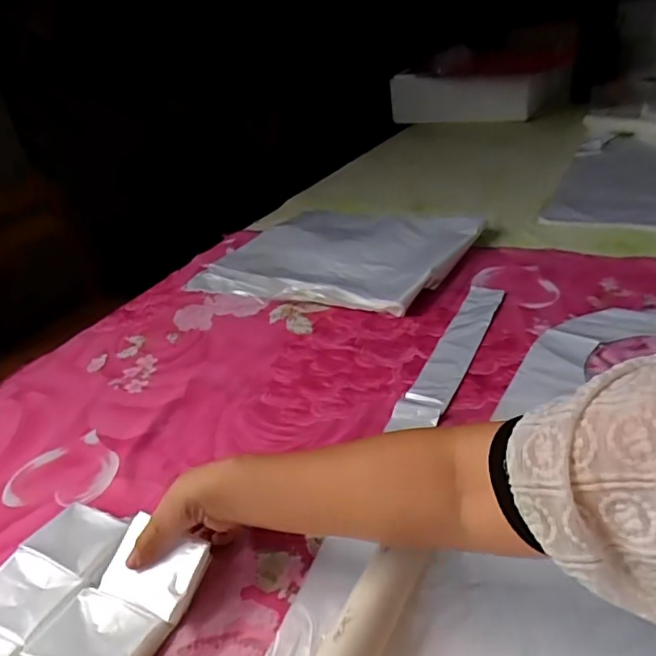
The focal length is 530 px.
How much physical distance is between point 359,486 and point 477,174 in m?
1.375

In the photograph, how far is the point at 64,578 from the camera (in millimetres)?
467

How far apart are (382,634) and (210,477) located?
0.171 meters

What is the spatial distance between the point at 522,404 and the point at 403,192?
3.248ft

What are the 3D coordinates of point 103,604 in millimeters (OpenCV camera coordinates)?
(-187, 230, 444)

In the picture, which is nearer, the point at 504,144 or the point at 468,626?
the point at 468,626

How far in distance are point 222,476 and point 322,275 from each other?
53.5 cm

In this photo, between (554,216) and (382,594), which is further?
(554,216)

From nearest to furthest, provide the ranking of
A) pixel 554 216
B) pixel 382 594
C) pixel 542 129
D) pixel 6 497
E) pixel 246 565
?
1. pixel 382 594
2. pixel 246 565
3. pixel 6 497
4. pixel 554 216
5. pixel 542 129

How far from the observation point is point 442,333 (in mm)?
749

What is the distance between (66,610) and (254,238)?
0.754 m

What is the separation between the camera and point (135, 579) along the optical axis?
451 mm

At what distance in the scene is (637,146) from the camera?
3.936ft

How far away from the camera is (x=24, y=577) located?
1.545 ft

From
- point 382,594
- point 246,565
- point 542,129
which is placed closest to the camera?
point 382,594

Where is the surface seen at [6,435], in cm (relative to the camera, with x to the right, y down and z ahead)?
(-41.0, 13.8, 68.2)

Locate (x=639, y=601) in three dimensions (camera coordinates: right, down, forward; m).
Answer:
(0.154, 0.135, 0.264)

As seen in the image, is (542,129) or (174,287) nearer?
(174,287)

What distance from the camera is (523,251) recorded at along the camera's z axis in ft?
2.819

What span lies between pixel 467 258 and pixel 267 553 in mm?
583

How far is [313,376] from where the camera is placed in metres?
0.702

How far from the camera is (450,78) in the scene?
146.0cm

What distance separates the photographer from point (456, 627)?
40.5 centimetres
